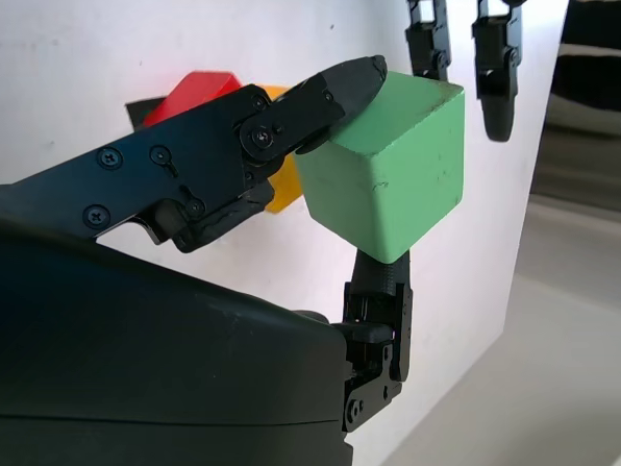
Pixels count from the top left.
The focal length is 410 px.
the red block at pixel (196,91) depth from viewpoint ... 0.229m.
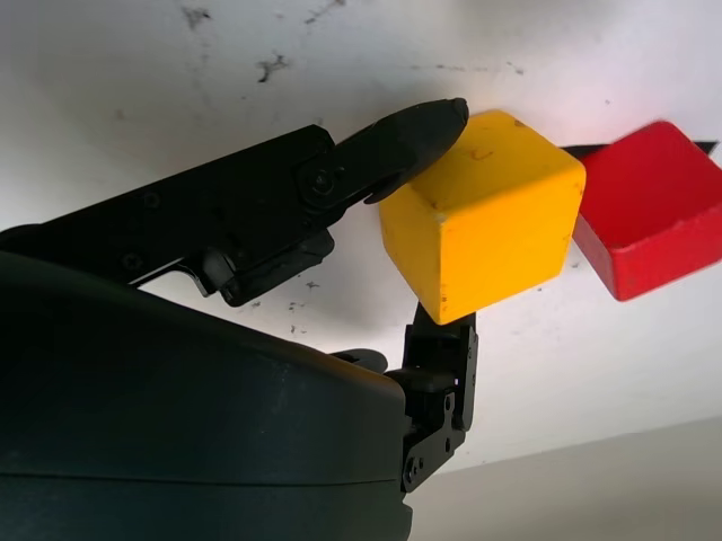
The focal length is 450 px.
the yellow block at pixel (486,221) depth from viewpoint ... 0.125m.
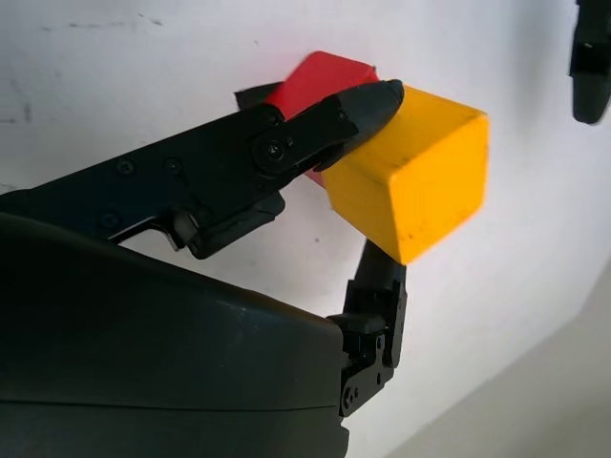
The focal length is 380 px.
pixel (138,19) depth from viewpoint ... 0.143m.
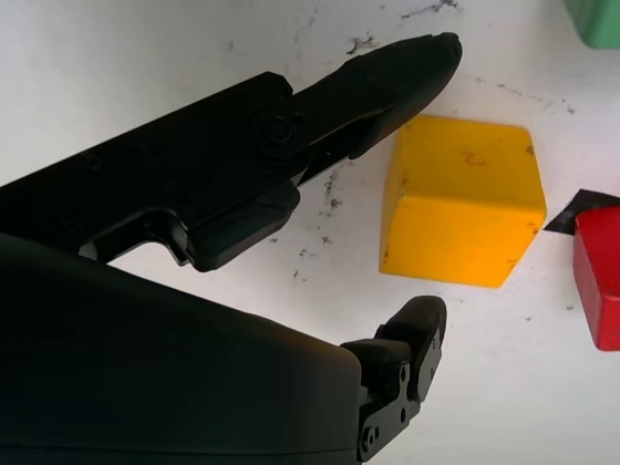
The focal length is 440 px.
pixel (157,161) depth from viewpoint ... 0.080m.
